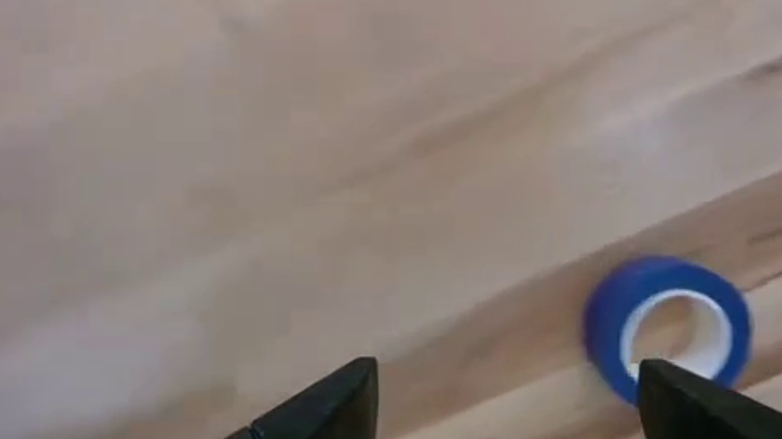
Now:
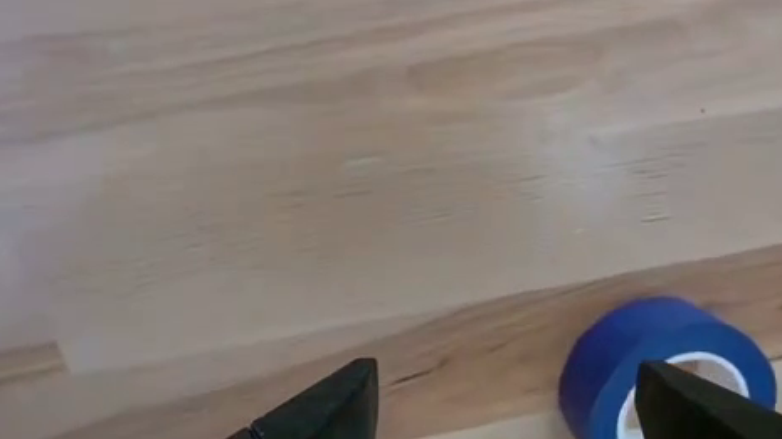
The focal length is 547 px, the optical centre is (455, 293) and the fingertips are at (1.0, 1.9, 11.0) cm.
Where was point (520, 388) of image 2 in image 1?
[552, 349]
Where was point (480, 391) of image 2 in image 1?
[521, 357]
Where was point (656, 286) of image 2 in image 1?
[638, 249]
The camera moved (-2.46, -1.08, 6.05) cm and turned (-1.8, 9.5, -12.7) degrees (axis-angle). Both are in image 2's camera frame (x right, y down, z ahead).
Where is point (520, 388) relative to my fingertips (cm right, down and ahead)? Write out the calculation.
In image 1: (552, 349)
Lens distortion: small
Without the rotation = (552, 349) rotated by (1.8, -9.5, 12.7) degrees = (448, 341)
Disparity in x = 448 − 520 = -72 px
Pixels from centre = 448 − 455 = -7 px
Depth = (focal length × move right − pixels from centre × move ahead) ÷ disparity = (547 × (-2.46) − (-7) × 6.05) ÷ (-72) = (-1345.62 − (-42.35)) ÷ (-72) = -1303.27 ÷ (-72) = 18.1 cm
Right of the camera = (x − centre x) × depth ÷ focal length = (520 − 455) × 18.1 ÷ 547 = 2.2 cm
Down from the camera = (y − centre y) × depth ÷ focal length = (388 − 293) × 18.1 ÷ 547 = 3.1 cm
From the fingertips = (right, down, depth) − fingertips = (2.2, 3.1, 18.1) − (1.0, 1.9, 11.0) = (1.2, 1.2, 7.1) cm
Between the fingers? no
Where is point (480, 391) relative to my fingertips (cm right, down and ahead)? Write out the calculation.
In image 1: (521, 357)
Lens distortion: small
Without the rotation = (521, 357) rotated by (1.8, -9.5, 12.7) degrees = (417, 342)
Disparity in x = 417 − 480 = -63 px
Pixels from centre = 417 − 455 = -38 px
Depth = (focal length × move right − pixels from centre × move ahead) ÷ disparity = (547 × (-2.46) − (-38) × 6.05) ÷ (-63) = (-1345.62 − (-229.9)) ÷ (-63) = -1115.72 ÷ (-63) = 17.7 cm
Right of the camera = (x − centre x) × depth ÷ focal length = (480 − 455) × 17.7 ÷ 547 = 0.8 cm
Down from the camera = (y − centre y) × depth ÷ focal length = (391 − 293) × 17.7 ÷ 547 = 3.2 cm
From the fingertips = (right, down, depth) − fingertips = (0.8, 3.2, 17.7) − (1.0, 1.9, 11.0) = (-0.2, 1.3, 6.7) cm
Between the fingers? no
